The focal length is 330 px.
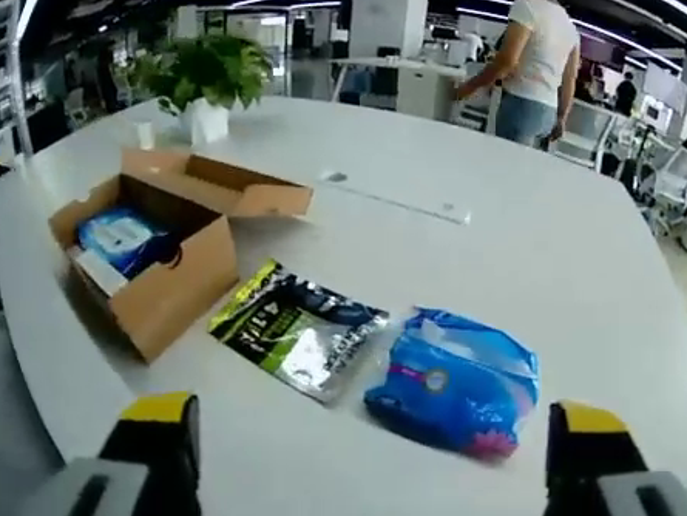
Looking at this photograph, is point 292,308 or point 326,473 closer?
point 326,473

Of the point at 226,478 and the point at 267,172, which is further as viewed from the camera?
the point at 267,172

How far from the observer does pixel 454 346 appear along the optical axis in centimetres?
22.9

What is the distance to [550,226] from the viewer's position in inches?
19.35

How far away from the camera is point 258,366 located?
286 mm

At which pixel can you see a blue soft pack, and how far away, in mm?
(457, 383), 214 mm

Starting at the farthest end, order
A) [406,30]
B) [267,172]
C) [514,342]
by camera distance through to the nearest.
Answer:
[406,30] → [267,172] → [514,342]

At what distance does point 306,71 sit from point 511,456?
617.2cm

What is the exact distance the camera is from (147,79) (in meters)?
0.625

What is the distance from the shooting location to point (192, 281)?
0.304 meters

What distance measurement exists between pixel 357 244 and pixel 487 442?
0.972 feet

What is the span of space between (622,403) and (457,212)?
0.385m

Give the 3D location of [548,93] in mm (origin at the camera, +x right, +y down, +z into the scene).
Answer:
(981, -806, 1203)

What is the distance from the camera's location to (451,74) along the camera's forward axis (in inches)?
105.84

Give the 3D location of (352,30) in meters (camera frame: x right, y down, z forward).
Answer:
(0.070, -3.972, 4.681)

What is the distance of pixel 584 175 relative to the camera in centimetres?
72.0

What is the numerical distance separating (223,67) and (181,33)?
6.407m

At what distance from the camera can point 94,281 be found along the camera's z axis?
27.6 cm
